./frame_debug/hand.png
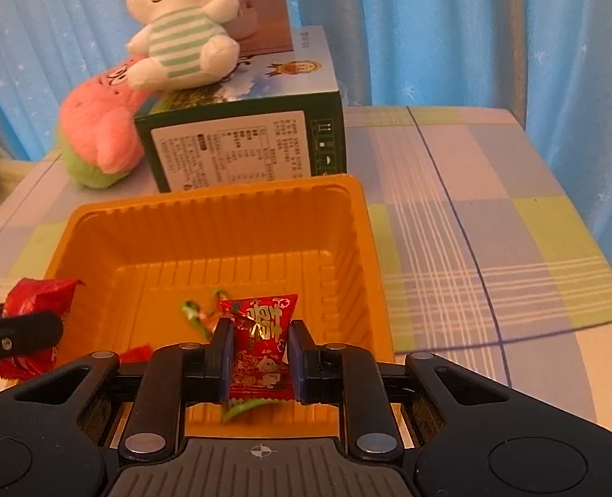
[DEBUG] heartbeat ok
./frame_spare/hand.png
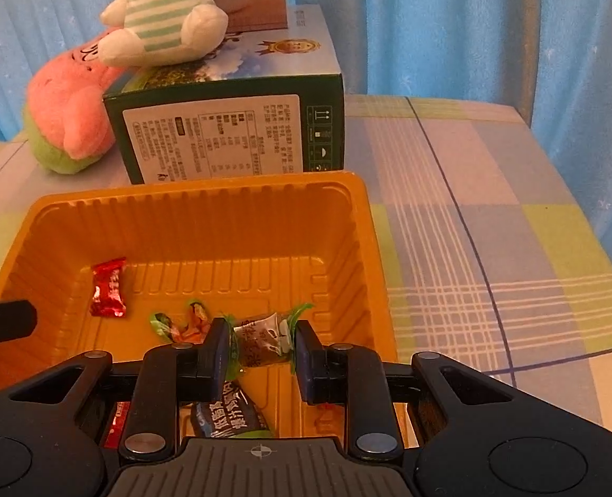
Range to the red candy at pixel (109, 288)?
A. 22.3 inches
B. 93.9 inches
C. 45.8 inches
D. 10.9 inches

D

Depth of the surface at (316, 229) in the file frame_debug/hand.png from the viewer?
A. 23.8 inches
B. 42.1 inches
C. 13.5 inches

C

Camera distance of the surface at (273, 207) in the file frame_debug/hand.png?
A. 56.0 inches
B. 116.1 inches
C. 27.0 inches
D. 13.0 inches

D

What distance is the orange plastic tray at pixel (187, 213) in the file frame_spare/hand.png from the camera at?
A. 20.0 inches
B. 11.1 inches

B

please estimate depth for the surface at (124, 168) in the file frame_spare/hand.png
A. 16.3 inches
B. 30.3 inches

A

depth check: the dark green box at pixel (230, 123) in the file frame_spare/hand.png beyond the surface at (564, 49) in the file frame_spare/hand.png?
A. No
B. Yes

A

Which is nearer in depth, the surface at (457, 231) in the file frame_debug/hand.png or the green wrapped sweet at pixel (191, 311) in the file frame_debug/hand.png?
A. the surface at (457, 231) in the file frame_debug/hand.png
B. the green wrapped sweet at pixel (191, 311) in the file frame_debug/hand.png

B

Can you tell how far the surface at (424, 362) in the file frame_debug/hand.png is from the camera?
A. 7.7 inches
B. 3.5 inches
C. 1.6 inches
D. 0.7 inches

B

